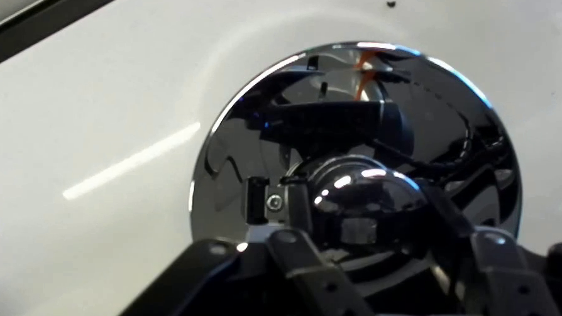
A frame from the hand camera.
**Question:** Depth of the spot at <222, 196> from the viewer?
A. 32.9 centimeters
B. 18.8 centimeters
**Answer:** B. 18.8 centimeters

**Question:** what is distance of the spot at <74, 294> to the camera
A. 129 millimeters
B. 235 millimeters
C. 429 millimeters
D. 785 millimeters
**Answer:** B. 235 millimeters

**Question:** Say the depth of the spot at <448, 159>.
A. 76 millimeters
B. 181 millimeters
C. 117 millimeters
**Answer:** B. 181 millimeters

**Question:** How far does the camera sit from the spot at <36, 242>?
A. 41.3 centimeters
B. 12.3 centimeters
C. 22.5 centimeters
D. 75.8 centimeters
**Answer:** C. 22.5 centimeters

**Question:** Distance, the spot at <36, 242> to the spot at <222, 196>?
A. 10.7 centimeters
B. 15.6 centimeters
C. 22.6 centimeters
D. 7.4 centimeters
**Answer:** A. 10.7 centimeters

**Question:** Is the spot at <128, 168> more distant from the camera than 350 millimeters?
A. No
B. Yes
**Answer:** A. No

